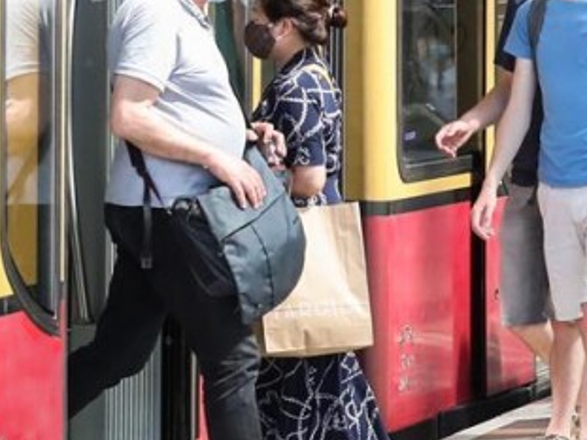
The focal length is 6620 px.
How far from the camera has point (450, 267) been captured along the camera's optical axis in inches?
850

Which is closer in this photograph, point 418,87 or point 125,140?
point 125,140

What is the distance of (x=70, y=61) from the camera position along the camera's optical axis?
17.3m

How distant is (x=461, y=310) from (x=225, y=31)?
13.0 feet

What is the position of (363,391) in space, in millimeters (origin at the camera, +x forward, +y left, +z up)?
(17503, -185, -454)

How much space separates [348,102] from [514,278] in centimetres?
174

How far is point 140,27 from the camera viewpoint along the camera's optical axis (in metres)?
15.7

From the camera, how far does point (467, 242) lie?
21892 millimetres

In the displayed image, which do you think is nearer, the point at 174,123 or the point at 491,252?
the point at 174,123

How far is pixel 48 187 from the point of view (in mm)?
15593

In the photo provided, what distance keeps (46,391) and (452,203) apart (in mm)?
6055

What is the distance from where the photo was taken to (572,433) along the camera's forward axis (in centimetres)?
1961

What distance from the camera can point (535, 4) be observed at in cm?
1836

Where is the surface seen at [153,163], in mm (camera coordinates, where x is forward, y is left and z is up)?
(15999, 338, 137)

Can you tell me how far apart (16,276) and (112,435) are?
2.35m

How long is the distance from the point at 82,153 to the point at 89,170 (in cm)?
5

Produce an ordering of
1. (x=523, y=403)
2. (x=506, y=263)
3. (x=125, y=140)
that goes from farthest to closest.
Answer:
(x=523, y=403)
(x=506, y=263)
(x=125, y=140)

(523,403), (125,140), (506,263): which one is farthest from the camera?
(523,403)

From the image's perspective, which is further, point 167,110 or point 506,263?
point 506,263

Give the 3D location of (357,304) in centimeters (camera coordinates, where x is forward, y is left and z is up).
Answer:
(1703, -17, -22)

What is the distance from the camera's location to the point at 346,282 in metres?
17.1

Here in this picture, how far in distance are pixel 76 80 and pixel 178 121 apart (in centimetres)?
163

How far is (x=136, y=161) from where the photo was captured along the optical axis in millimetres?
16015
